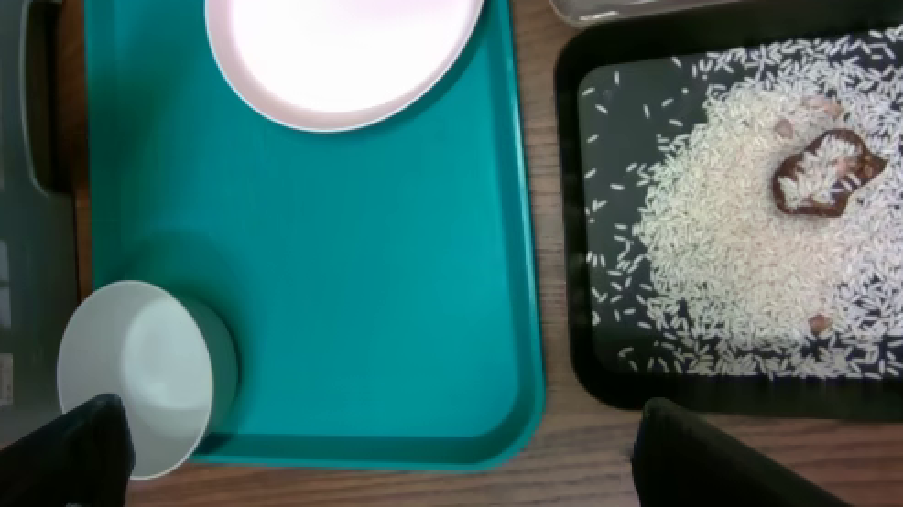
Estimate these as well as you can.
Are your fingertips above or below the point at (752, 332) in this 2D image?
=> below
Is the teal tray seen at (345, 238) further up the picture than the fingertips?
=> yes
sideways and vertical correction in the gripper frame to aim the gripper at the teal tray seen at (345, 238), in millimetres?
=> 23 left, 98 down
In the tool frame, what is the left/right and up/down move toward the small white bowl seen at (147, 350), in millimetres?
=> 163 left, 187 down
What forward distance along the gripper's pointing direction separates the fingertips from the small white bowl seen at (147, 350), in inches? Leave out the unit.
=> 10.3
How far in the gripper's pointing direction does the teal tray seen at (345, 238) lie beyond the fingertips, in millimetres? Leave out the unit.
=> 258
